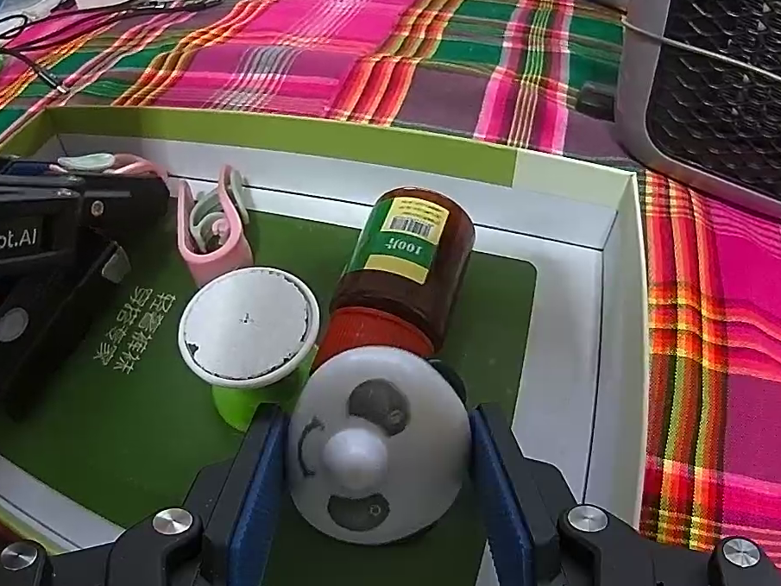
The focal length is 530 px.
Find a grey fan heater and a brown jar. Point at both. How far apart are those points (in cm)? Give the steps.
Grey fan heater: at (772, 15), depth ≈ 12.2 cm
Brown jar: at (399, 288), depth ≈ 12.5 cm
Difference in the image plane ≈ 15.5 cm
Depth difference = 12.5 - 12.2 = 0.3 cm
Distance = √(difference in the image plane² + depth difference²) = √(15.5² + 0.3²) = 15.5 cm
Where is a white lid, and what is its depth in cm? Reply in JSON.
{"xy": [245, 331], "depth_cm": 11.8}
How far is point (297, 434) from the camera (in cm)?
10.9
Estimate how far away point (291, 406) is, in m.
0.129
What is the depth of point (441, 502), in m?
0.107
